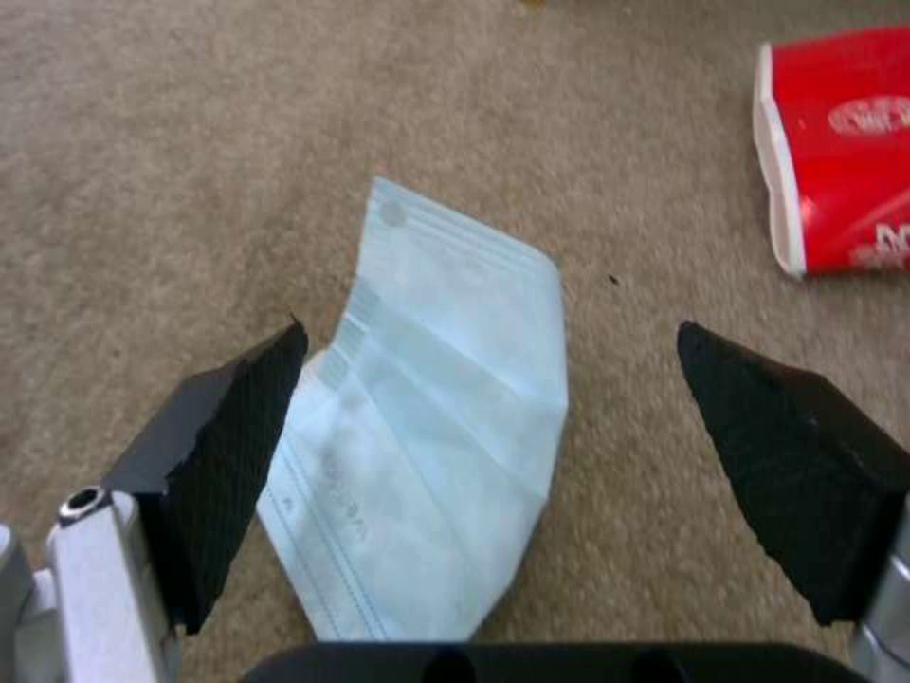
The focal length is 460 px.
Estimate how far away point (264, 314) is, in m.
0.194
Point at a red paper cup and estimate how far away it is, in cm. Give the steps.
Pixel: (832, 96)
Edges: (831, 38), (831, 271)
Size in pixels = 271 - 38 = 233 px
Real size ≈ 12.2 cm
Distance from the camera = focal length · real size / size in pixels = 460 · 12.2 / 233 = 24.1 cm
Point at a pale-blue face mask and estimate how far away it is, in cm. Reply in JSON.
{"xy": [403, 499], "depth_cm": 14.4}
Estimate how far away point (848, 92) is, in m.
0.248
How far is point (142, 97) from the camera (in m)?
0.262
